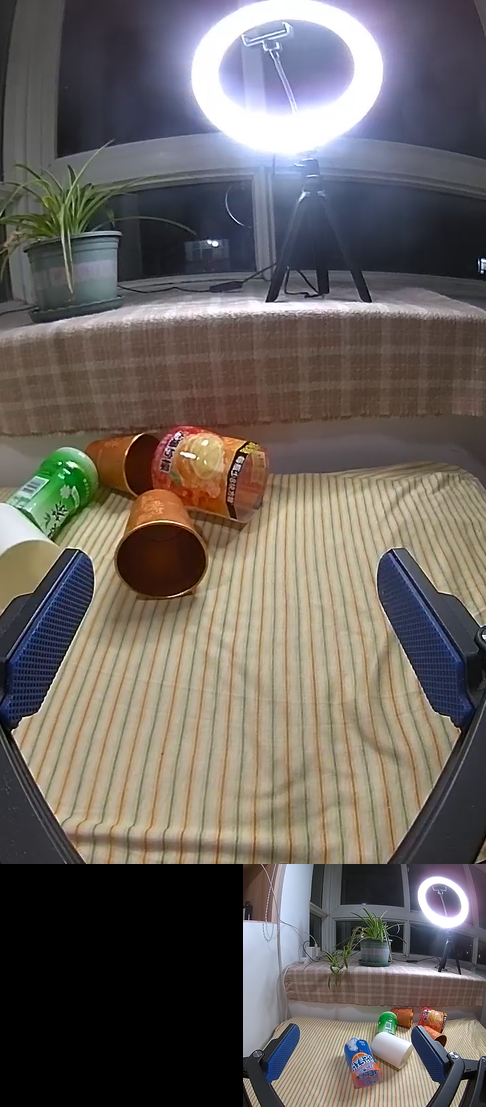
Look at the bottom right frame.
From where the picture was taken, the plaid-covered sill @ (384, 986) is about 0.49 m away.
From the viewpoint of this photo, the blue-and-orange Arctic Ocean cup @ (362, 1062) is 0.24 m away.
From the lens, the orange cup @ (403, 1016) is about 0.45 m away.
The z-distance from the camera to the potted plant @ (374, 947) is 0.54 m.
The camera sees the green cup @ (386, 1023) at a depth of 0.40 m.
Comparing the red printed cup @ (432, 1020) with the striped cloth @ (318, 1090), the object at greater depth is the red printed cup.
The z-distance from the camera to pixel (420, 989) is 0.48 m.
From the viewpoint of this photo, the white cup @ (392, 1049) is 0.29 m away.
